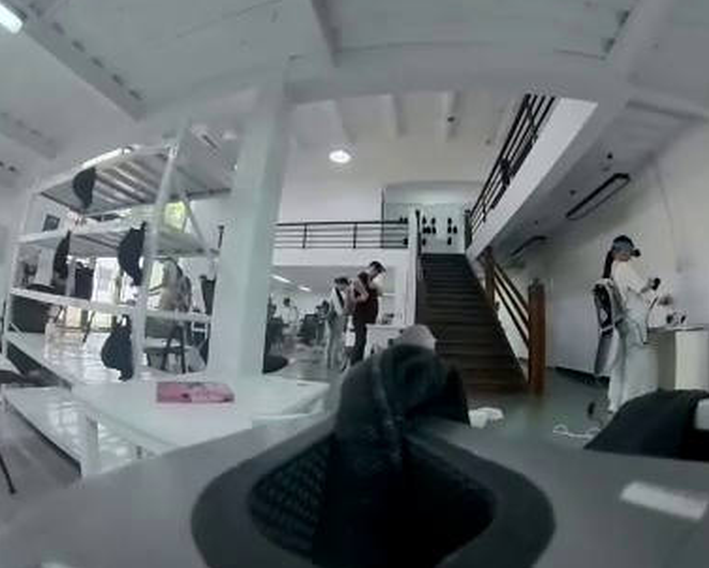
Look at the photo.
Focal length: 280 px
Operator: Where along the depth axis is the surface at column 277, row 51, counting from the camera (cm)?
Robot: 165.7 cm.
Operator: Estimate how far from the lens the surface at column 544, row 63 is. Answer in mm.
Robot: 1347 mm.
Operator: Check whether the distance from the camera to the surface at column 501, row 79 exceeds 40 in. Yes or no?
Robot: Yes.
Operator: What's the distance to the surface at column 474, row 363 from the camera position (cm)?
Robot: 360.1 cm.
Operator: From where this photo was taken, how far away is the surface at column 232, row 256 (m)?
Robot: 1.516 m.
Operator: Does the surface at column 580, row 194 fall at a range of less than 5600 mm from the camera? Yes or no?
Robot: Yes.
